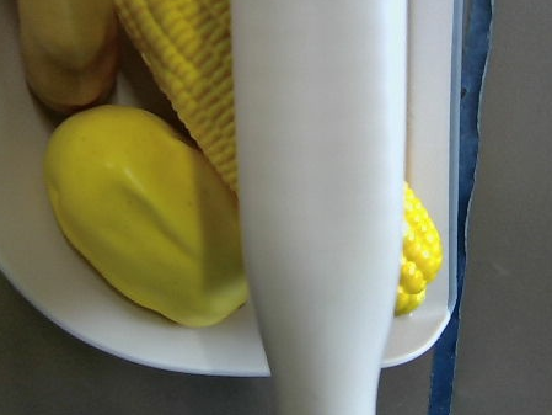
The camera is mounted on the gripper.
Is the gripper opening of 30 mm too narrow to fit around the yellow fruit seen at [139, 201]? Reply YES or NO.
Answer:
YES
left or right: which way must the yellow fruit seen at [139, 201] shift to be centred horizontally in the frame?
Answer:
Right
